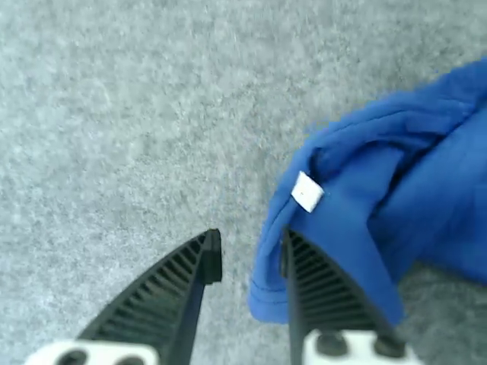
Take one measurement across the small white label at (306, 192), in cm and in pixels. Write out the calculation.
Actual span ≈ 1.2 cm
Edge pixels: (295, 183), (317, 202)
Apparent span = sqrt((317 - 295)^2 + (202 - 183)^2) = 29 px
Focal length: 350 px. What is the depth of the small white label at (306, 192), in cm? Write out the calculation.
Depth = focal length * actual span / apparent span = 350 * 1.2 / 29 = 14.5 cm
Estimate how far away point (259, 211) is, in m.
0.19
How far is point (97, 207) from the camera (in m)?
0.21
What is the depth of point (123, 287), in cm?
19.9
